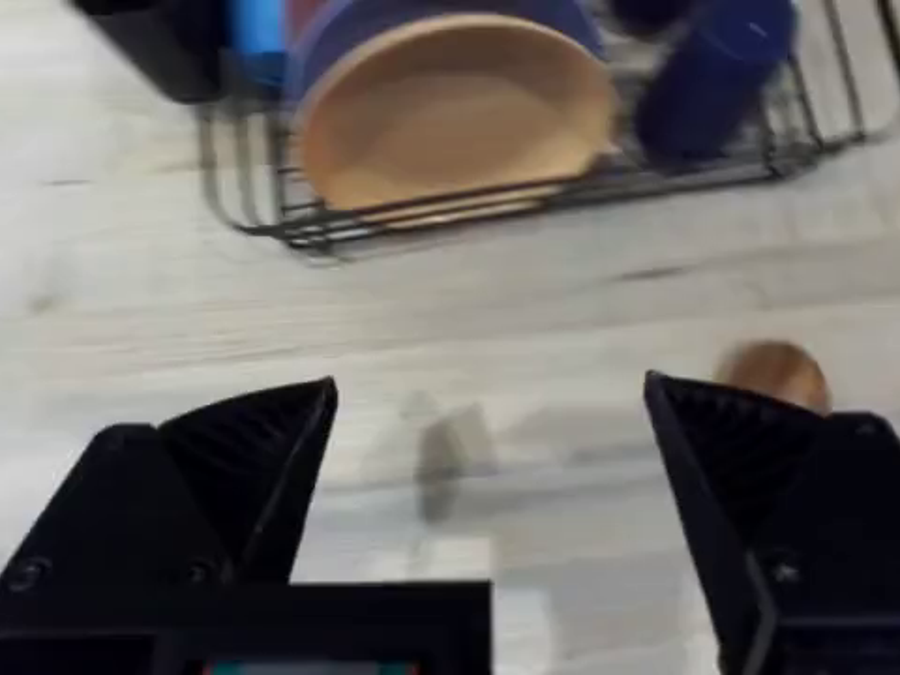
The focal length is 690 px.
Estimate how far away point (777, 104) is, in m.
0.49
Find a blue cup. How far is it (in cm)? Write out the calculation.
Location: (700, 100)
Opposite edges: (677, 50), (755, 106)
Apparent span = sqrt((755 - 677)^2 + (106 - 50)^2) = 96 px
True span: about 5.5 cm
Distance from the camera = focal length * true span / apparent span = 690 * 5.5 / 96 = 39.5 cm
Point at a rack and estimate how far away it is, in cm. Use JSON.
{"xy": [807, 124], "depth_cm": 48.7}
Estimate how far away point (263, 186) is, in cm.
47.1
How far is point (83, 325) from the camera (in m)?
0.45
